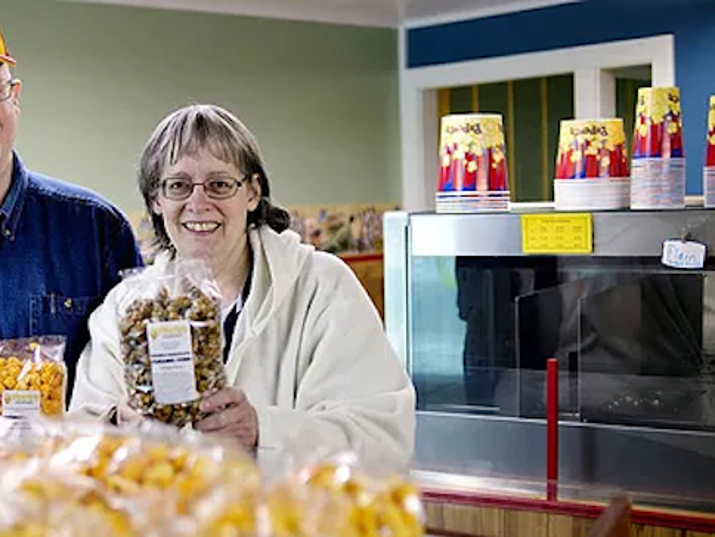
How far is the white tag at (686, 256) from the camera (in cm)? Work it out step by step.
Opposite edges: (661, 252), (706, 257)
Physical span ≈ 10.1 cm
Apparent span = sqrt((706 - 661)^2 + (257 - 252)^2) = 45 px
Focal length ≈ 1170 px
Depth = focal length * physical span / apparent span = 1170 * 10.1 / 45 = 262.6 cm
